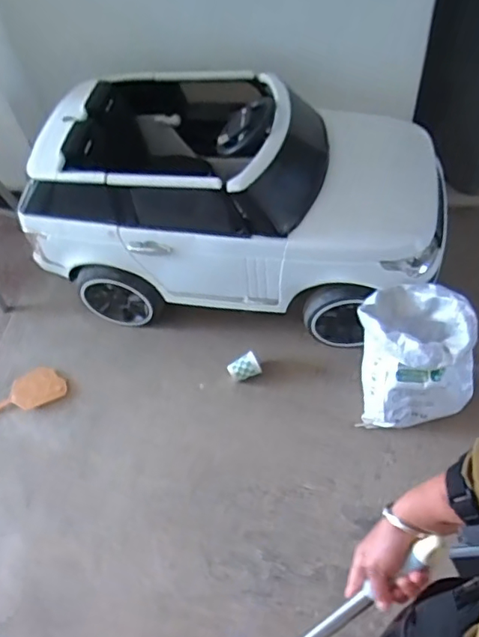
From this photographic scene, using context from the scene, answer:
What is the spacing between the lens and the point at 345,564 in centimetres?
128.4

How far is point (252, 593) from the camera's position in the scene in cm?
126.9

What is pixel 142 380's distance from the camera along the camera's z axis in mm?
1602

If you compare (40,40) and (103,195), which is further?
(40,40)

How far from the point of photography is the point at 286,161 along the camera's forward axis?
4.707ft

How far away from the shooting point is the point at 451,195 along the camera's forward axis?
192.2 centimetres

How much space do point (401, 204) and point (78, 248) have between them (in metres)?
0.876

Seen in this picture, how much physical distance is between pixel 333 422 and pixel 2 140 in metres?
1.297

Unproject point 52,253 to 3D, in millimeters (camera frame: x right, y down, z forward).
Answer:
(-533, -182, 1560)

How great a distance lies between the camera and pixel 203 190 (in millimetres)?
1341

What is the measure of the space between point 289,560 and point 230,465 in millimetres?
305

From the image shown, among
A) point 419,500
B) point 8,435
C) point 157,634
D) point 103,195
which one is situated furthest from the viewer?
point 8,435

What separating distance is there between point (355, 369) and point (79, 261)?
0.862m

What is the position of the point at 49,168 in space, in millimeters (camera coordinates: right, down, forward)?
(-480, -376, 1402)

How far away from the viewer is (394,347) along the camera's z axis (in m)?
1.308

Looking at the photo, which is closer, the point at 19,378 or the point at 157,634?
the point at 157,634

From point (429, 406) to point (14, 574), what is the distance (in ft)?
3.861

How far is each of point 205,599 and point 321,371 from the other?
0.712 m

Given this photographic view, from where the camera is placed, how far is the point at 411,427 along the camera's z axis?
1.449 metres

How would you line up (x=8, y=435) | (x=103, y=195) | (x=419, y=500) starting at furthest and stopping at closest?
(x=8, y=435)
(x=103, y=195)
(x=419, y=500)

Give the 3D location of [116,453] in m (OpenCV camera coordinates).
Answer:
(-0.346, 0.381, 1.486)

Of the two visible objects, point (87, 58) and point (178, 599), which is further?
point (87, 58)

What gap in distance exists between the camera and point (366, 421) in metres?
1.477
